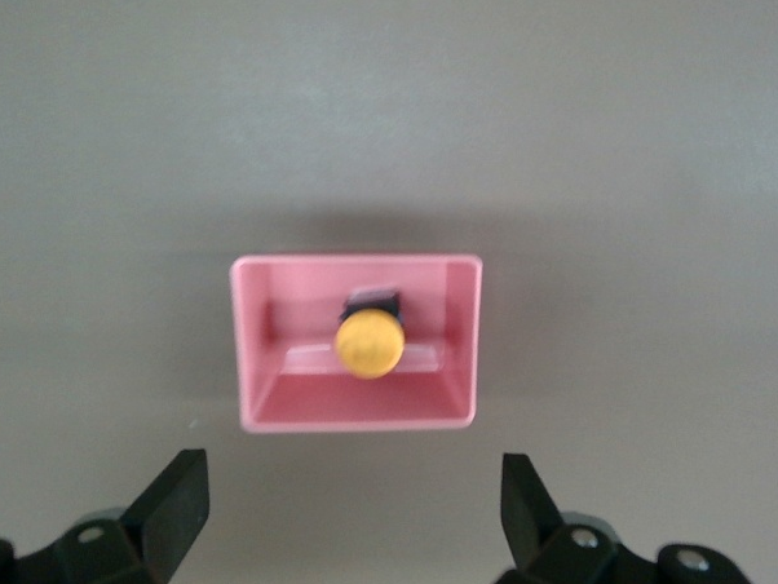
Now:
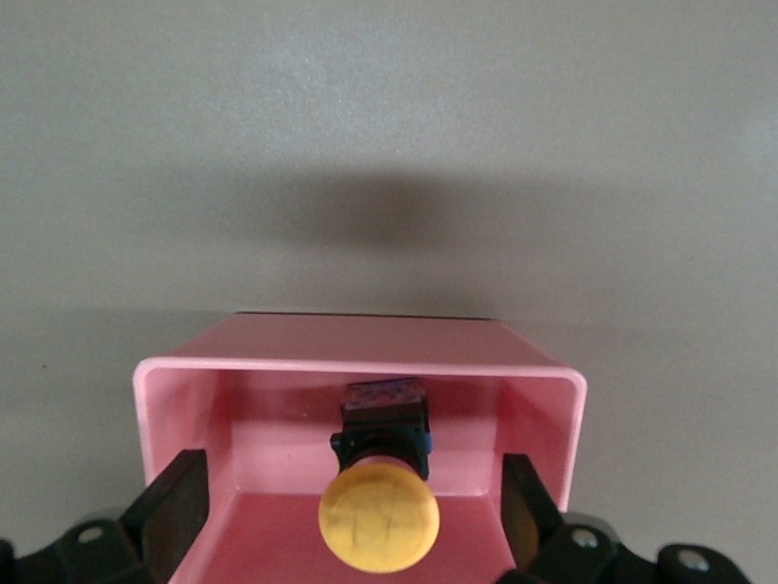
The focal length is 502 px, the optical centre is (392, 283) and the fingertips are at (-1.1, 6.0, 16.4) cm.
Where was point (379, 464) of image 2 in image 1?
[369, 311]
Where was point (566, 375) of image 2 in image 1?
[470, 259]
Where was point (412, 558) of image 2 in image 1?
[389, 365]
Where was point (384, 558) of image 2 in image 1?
[373, 365]
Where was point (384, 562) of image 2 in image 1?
[373, 368]
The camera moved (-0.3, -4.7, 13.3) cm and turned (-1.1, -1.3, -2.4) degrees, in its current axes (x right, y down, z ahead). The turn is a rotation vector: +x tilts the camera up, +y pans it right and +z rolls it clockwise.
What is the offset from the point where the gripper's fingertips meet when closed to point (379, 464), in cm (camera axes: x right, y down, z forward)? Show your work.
Match in image 1: (369, 311)
Lens distortion: small
With the camera's turn undone = (369, 311) rotated by (1.1, 1.3, 2.4) degrees = (379, 301)
Shift in y = 301 - 464 = -163 px
Pixels from centre = 301 - 283 = 18 px
Depth = (focal length × move down - pixels from centre × move ahead) / shift = (502 × (-4.7) - 18 × 13.3) / (-163) = (-2359.4 - 239.4) / (-163) = -2598.8 / (-163) = 15.9 cm
Right of the camera = (x - centre x) × depth / focal length = (379 - 392) × 15.9 / 502 = -0.4 cm
Down from the camera = (y - centre y) × depth / focal length = (464 - 283) × 15.9 / 502 = 5.7 cm
From the fingertips = (right, down, depth) - fingertips = (-0.4, 5.7, 15.9) - (-1.1, 6.0, 16.4) = (0.7, -0.3, -0.5) cm
Between the fingers? yes
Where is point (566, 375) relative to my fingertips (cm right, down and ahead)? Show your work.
Match in image 1: (470, 259)
Lens distortion: small
With the camera's turn undone = (470, 259) rotated by (1.1, 1.3, 2.4) degrees = (483, 253)
Shift in y = 253 - 375 = -122 px
Pixels from centre = 253 - 283 = -30 px
Depth = (focal length × move down - pixels from centre × move ahead) / shift = (502 × (-4.7) - (-30) × 13.3) / (-122) = (-2359.4 - (-399)) / (-122) = -1960.4 / (-122) = 16.1 cm
Right of the camera = (x - centre x) × depth / focal length = (566 - 392) × 16.1 / 502 = 5.6 cm
Down from the camera = (y - centre y) × depth / focal length = (375 - 283) × 16.1 / 502 = 3.0 cm
From the fingertips = (right, down, depth) - fingertips = (5.6, 3.0, 16.1) - (-1.1, 6.0, 16.4) = (6.7, -3.0, -0.3) cm
Between the fingers? no
